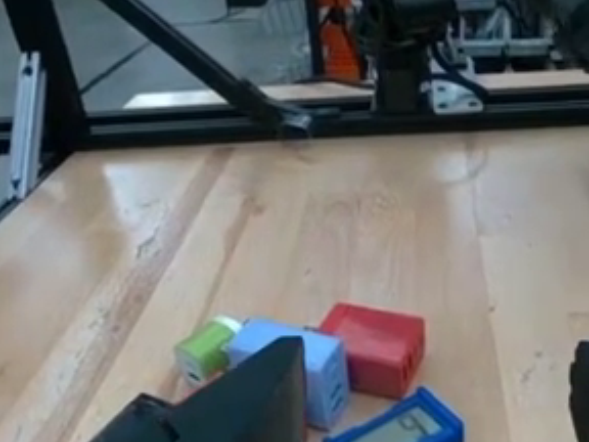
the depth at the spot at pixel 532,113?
650 millimeters
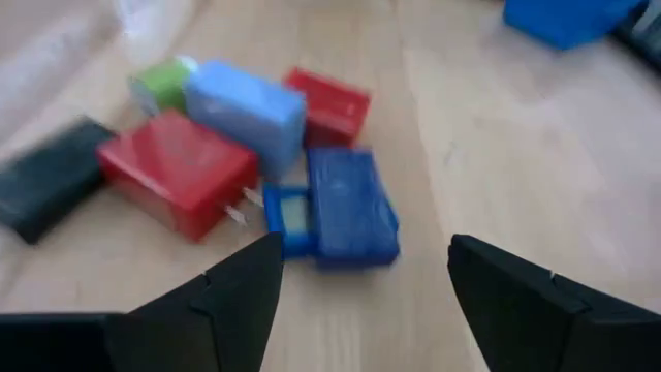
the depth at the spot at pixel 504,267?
77 millimeters
